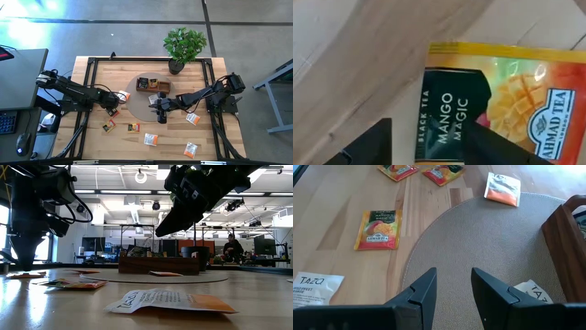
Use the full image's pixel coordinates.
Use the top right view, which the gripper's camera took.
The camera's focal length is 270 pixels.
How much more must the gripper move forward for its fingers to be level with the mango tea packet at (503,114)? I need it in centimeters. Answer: 0.6 centimeters
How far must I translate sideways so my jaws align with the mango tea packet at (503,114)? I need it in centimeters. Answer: 3.1 centimeters right
